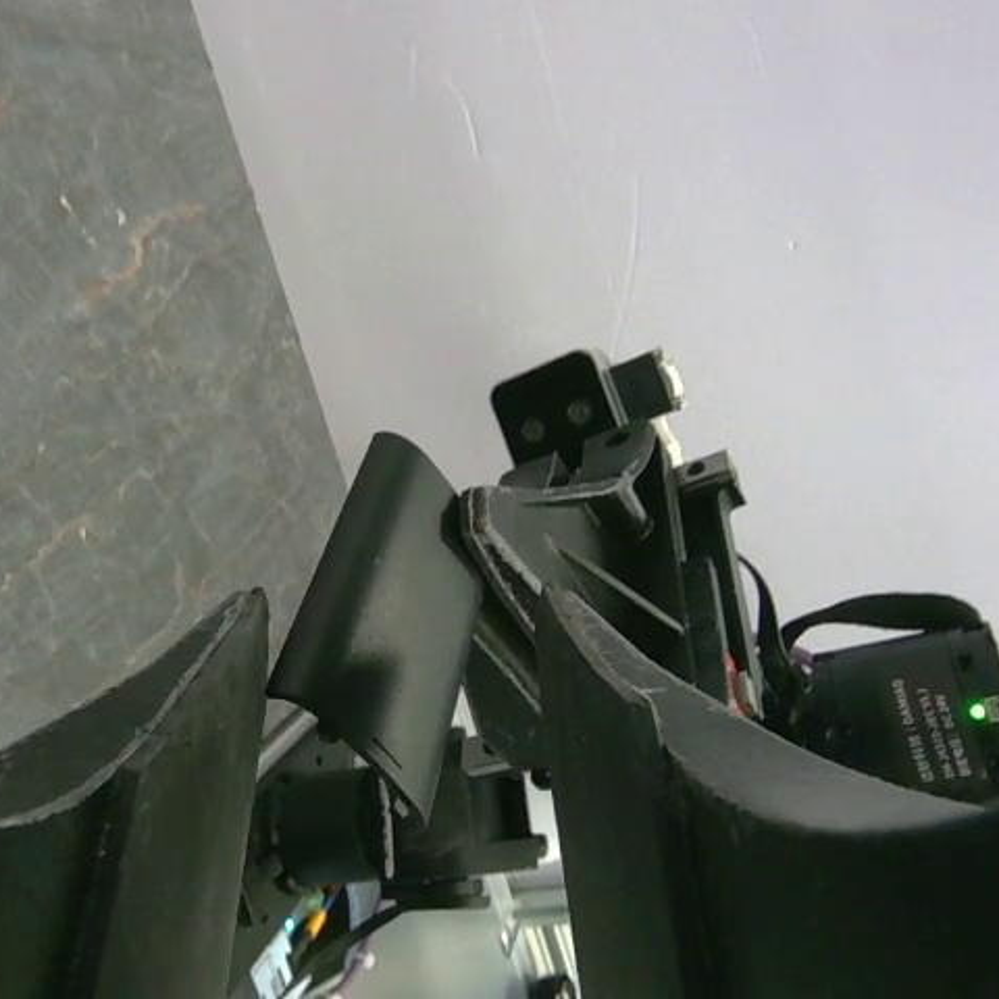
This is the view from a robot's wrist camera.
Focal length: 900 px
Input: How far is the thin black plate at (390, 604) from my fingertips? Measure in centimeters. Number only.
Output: 0.3
